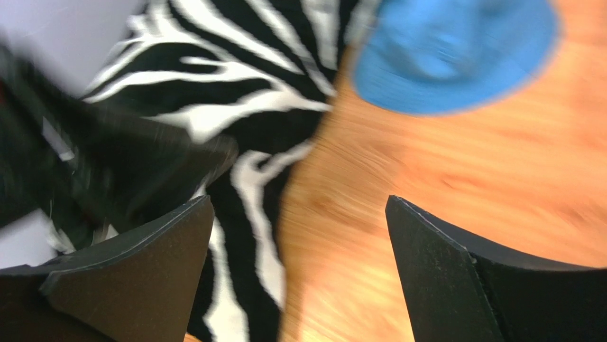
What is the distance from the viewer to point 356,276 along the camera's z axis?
15.68 inches

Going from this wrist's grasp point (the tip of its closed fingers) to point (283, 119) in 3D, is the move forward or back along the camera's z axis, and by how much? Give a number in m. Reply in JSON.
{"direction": "forward", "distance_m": 0.247}

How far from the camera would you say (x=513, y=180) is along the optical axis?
0.370m

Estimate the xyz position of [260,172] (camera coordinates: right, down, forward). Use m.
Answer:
(-0.052, 0.004, 0.406)

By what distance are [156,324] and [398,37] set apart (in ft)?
1.228

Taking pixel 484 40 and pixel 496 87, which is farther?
pixel 496 87

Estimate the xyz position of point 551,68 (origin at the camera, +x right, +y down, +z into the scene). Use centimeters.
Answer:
(32.3, -13.0, 38.7)

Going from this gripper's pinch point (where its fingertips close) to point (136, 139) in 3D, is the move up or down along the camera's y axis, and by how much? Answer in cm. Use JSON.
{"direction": "up", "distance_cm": 3.2}

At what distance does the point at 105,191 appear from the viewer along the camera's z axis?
140 millimetres

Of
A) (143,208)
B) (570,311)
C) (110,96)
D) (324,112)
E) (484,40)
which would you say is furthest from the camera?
(324,112)

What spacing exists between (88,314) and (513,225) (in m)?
0.419

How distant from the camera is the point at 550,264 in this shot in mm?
69

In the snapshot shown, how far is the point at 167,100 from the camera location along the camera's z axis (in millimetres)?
369

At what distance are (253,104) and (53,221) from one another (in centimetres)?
26.0

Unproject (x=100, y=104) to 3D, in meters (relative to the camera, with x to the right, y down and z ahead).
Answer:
(-0.087, -0.028, 0.132)

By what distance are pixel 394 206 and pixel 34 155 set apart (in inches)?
6.17

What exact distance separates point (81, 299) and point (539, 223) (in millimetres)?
434

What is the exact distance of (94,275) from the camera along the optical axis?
0.066 m

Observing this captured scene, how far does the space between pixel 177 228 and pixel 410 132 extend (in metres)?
0.381

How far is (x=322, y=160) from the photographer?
45.7cm

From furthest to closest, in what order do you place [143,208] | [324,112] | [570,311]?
[324,112] > [143,208] > [570,311]

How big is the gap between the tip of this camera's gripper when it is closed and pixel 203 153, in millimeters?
70

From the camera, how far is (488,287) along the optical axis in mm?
68

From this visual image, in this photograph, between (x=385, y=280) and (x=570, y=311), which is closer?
(x=570, y=311)

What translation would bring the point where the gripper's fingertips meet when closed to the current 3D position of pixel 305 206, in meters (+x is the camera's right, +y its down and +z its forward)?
(0.009, 0.036, 0.297)

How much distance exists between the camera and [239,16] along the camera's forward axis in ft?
1.251

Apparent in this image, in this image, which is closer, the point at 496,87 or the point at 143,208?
the point at 143,208
